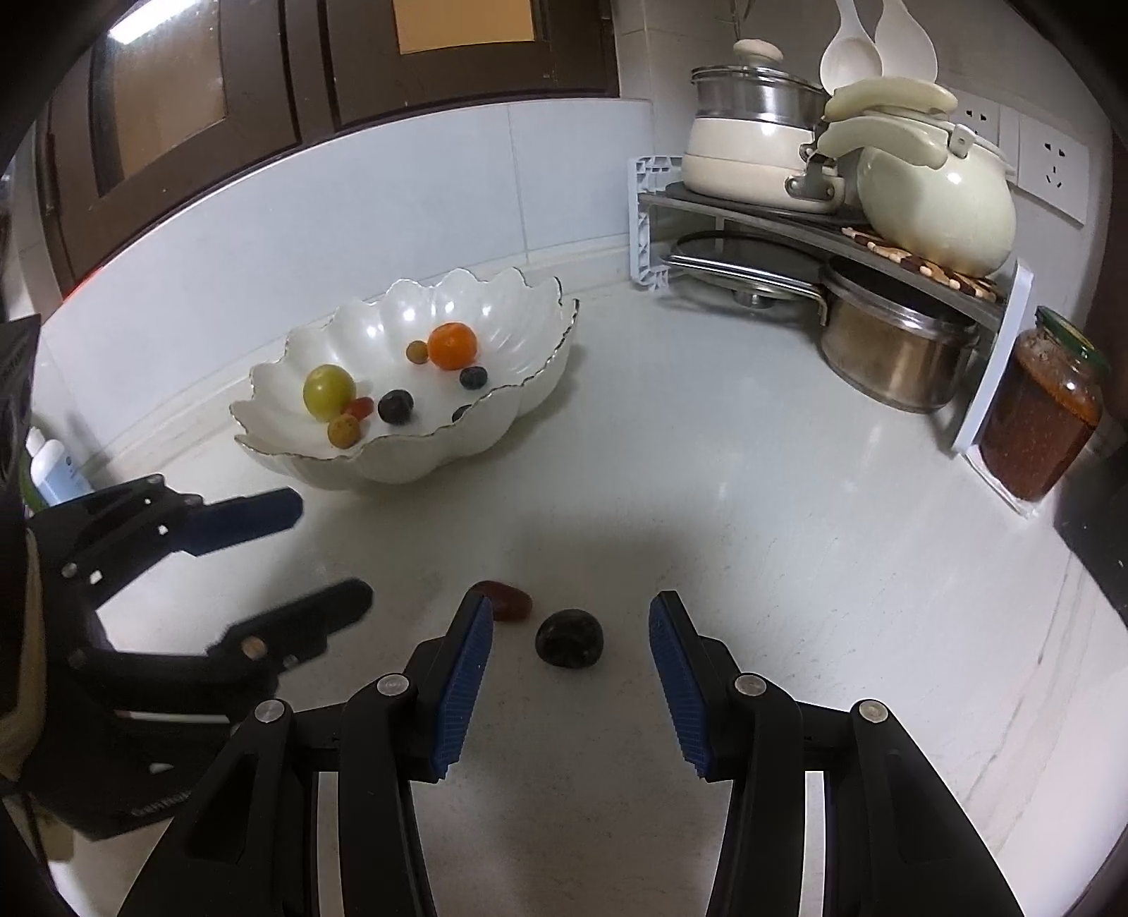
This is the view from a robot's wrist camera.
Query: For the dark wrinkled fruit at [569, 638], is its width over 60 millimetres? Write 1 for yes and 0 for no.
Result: 0
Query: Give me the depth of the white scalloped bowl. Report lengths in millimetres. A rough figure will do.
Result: 355 millimetres
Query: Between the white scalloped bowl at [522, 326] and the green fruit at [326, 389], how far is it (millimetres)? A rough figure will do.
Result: 173 millimetres
